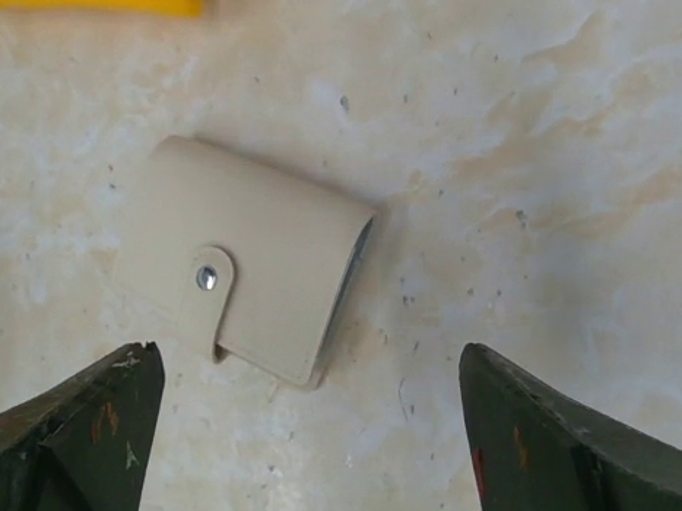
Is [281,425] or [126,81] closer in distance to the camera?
[281,425]

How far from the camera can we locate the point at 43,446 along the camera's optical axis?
0.280 ft

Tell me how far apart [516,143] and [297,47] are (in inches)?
4.00

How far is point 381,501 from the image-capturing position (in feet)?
0.796

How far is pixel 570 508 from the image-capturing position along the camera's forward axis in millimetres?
85

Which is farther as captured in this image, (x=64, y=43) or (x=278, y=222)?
(x=64, y=43)

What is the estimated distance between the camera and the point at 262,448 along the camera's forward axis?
265 mm

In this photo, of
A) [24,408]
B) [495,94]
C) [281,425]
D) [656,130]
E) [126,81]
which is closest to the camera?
[24,408]

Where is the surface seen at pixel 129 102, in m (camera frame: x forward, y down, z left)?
(0.304, -0.074, 0.103)

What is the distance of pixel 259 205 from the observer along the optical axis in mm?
248

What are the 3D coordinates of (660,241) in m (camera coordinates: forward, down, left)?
(0.207, -0.004, -0.104)

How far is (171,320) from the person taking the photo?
26.3 centimetres

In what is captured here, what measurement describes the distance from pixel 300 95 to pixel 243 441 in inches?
5.87

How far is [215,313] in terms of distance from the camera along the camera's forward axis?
0.821 feet

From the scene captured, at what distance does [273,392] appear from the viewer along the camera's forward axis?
0.264 metres

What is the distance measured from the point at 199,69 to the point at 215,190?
6.7 centimetres

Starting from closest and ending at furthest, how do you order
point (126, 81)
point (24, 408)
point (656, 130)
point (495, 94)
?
point (24, 408) < point (656, 130) < point (495, 94) < point (126, 81)

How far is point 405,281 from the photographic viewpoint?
0.242m

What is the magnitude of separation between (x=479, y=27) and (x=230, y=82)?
0.110 m

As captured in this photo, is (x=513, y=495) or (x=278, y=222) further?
(x=278, y=222)

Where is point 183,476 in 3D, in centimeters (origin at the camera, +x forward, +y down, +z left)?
(28.2, 10.0, 7.2)

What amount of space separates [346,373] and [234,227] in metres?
0.073

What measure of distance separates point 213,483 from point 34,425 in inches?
7.88
